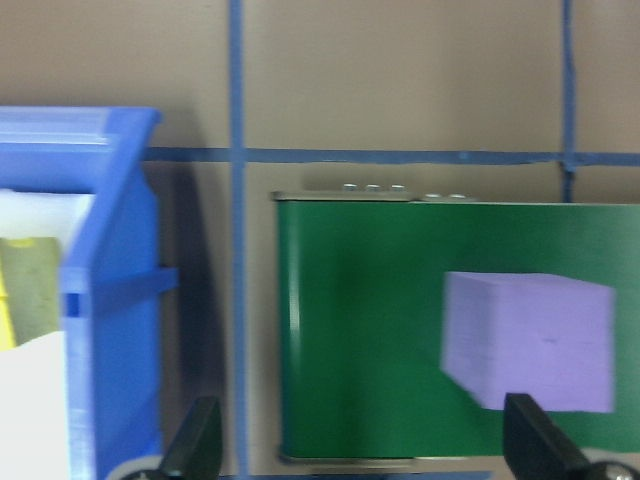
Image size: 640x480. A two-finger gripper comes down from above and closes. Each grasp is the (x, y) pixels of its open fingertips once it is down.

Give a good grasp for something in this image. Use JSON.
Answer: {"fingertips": [[510, 258], [524, 415]]}

